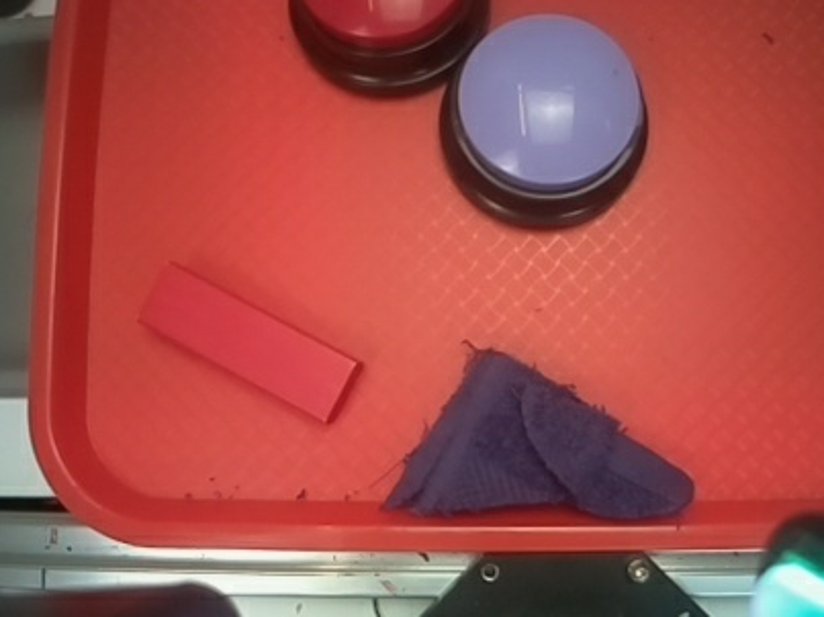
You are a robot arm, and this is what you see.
Set the gripper width for the blue button at <548, 111>: how wide is it (metres)? Tell me briefly.
About 0.076 meters across.

depth of the cloth at <544, 452>
Use metres. Tell me briefly.
It's about 0.264 meters away.

What is the depth value of the tray at <810, 291> (metres)? Tell me briefly.
The depth is 0.288 meters.

